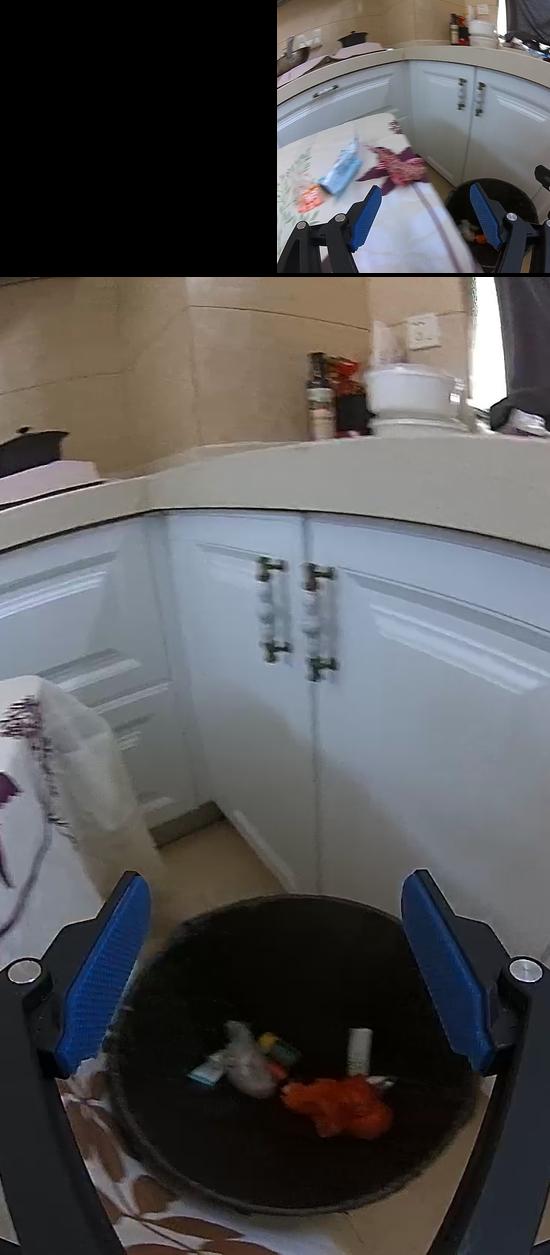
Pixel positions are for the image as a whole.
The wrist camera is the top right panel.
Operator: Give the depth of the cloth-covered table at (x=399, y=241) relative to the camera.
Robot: 13.5cm
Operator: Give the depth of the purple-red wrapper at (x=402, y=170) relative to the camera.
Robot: 19.4cm
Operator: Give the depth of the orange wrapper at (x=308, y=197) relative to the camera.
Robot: 17.8cm
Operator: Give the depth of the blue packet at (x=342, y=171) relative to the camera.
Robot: 21.8cm
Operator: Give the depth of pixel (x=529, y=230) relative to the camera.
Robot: 5.2cm
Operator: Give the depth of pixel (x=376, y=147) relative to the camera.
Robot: 28.6cm
